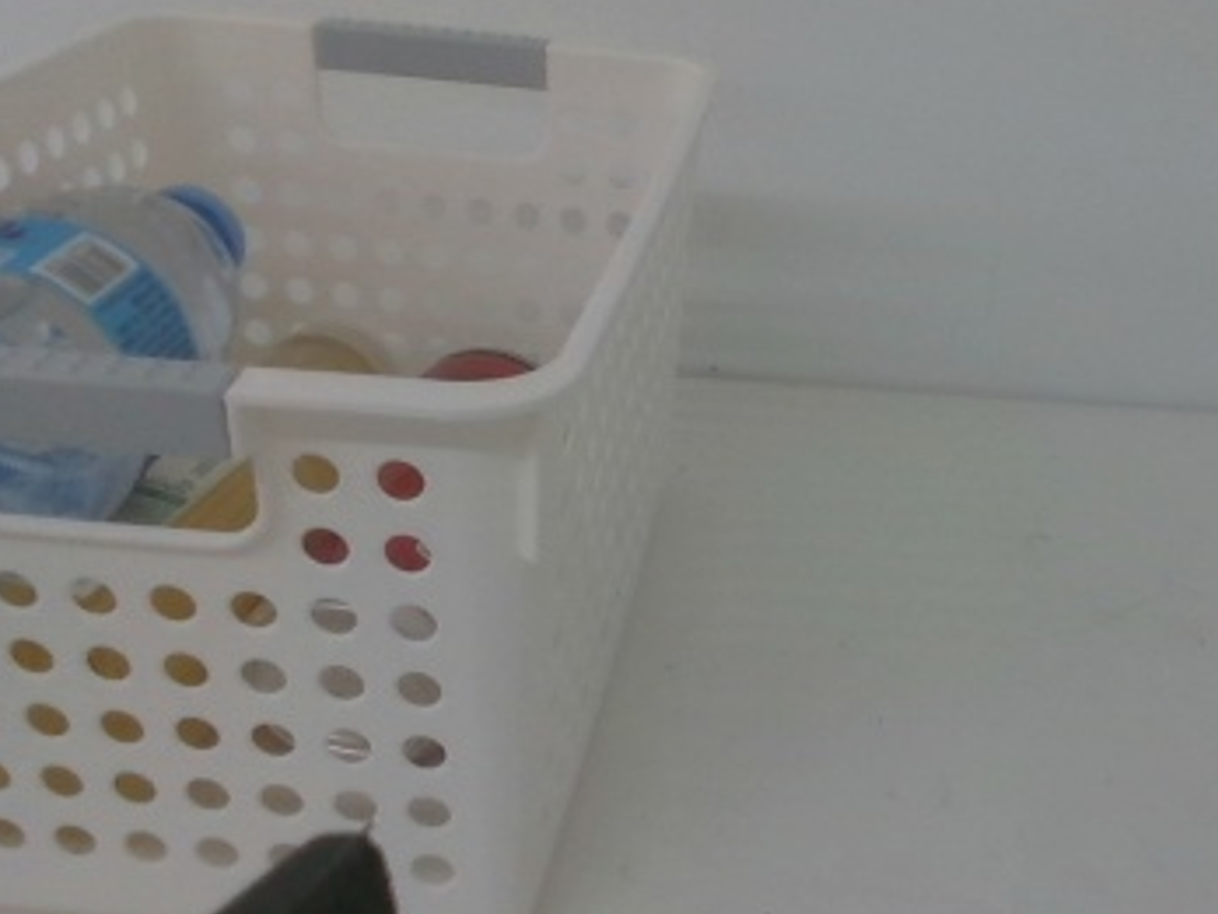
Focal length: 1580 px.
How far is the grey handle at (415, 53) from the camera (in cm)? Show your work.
True size ≈ 7.6 cm
Edge pixels: (311, 43), (548, 66)
Apparent size = √((548 - 311)² + (66 - 43)²) = 238 px
Distance from the camera = focal length · true size / apparent size = 1580 · 7.6 / 238 = 50.5 cm
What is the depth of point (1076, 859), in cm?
40.5
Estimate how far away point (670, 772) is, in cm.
42.5
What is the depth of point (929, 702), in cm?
46.3
